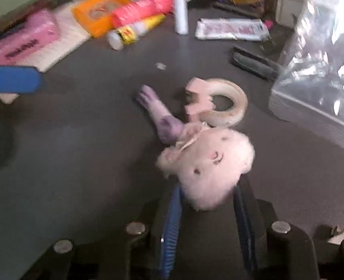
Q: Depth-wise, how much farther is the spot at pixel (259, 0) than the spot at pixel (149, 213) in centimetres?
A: Approximately 16.3 cm.
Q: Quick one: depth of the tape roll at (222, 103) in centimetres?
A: Approximately 19.6 cm.
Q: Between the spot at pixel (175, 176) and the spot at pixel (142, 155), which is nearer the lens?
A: The spot at pixel (175, 176).
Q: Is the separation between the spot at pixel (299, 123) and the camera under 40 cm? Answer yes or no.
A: Yes.
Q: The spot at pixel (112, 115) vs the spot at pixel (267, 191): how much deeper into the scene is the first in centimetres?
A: Approximately 5.6 cm.
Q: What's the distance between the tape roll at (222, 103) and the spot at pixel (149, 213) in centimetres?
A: Approximately 12.7 cm.
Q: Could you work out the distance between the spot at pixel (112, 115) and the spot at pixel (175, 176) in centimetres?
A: Approximately 11.1 cm.
